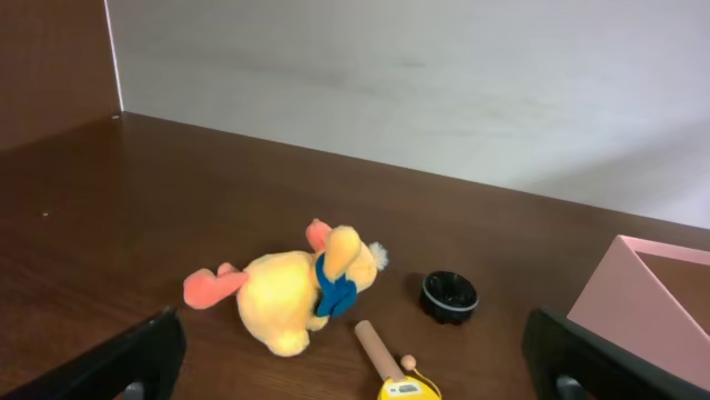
Operator question: how far should I jog the arm left/right and up/down to center on the wooden handle, in centimeters? Answer: Right by 2 centimetres / down by 16 centimetres
Tell me which way, left or right, the TCP should go for the yellow plush duck. Answer: Left
What is the remaining forward travel for the fingers to reach the yellow plush duck, in centimeters? Answer: Around 14 centimetres
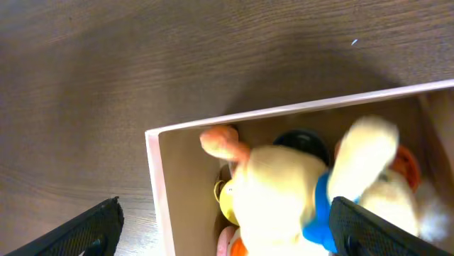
Operator question: how far should I jog the arm left/right and up/down to center on the container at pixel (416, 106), in centimeters? Answer: Right by 15 centimetres / up by 1 centimetre
What is the remaining forward travel for the fingers to reach the container, in centimeters? Answer: Around 10 centimetres
